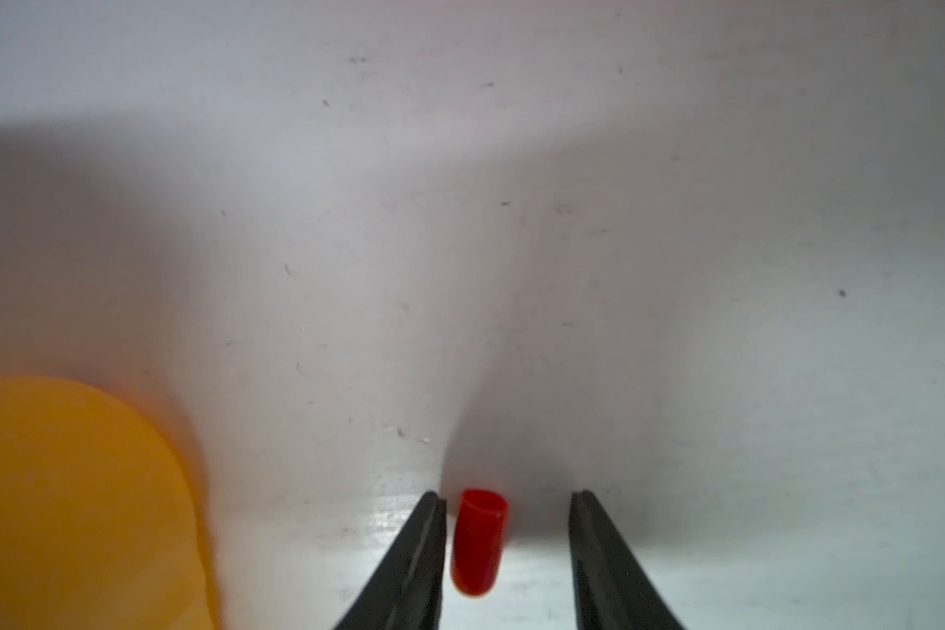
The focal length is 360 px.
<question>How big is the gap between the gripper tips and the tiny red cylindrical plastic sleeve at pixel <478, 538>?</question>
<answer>9 mm</answer>
